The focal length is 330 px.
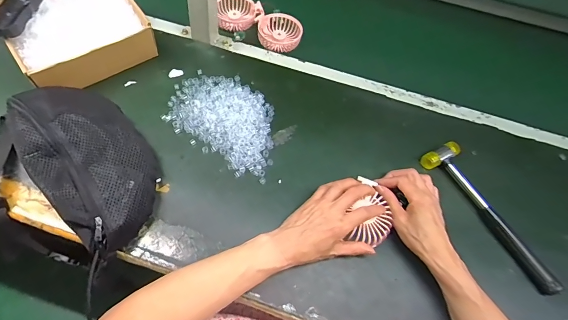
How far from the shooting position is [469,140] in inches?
23.09

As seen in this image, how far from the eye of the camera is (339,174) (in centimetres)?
52.5

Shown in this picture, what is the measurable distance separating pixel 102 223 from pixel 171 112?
21.2cm

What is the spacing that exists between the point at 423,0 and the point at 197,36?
1.862 ft

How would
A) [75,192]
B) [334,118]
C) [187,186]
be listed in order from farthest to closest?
1. [334,118]
2. [187,186]
3. [75,192]

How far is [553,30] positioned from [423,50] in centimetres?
28.4

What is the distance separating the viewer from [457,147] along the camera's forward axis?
21.93 inches

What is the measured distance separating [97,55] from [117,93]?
0.06 m

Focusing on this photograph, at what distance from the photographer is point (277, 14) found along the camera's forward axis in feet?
2.26

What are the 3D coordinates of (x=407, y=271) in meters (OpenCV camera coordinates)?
(0.167, 0.152, 0.477)

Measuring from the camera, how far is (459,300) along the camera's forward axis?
0.43 metres

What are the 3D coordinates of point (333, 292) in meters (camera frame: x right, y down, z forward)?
(0.064, 0.174, 0.453)

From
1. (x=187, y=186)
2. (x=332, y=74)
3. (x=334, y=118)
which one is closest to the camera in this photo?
(x=187, y=186)

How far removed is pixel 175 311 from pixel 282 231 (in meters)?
0.16

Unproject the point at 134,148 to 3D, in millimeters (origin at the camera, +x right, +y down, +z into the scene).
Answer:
(-209, -15, 446)

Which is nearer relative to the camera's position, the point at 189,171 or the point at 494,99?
the point at 189,171

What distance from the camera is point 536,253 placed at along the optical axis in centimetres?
51.5

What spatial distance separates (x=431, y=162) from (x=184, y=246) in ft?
1.29

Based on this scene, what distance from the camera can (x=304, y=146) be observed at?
540 millimetres

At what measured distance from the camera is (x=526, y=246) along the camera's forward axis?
51.7 cm

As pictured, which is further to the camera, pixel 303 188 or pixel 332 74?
pixel 332 74

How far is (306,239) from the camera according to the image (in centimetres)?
43.1

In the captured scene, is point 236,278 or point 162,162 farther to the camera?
point 162,162
